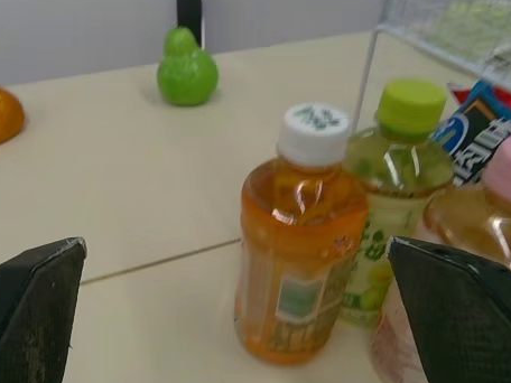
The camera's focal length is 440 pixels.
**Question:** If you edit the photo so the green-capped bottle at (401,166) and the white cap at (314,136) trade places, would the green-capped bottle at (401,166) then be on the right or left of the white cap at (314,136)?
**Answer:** Left

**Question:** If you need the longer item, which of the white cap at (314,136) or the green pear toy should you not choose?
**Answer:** The white cap

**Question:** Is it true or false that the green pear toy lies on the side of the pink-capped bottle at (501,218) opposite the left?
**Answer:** False

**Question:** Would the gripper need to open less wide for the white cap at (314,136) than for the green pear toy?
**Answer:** Yes

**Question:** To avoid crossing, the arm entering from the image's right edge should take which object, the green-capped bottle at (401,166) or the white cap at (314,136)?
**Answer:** The green-capped bottle

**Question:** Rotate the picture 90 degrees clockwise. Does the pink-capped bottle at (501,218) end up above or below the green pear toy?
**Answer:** Below

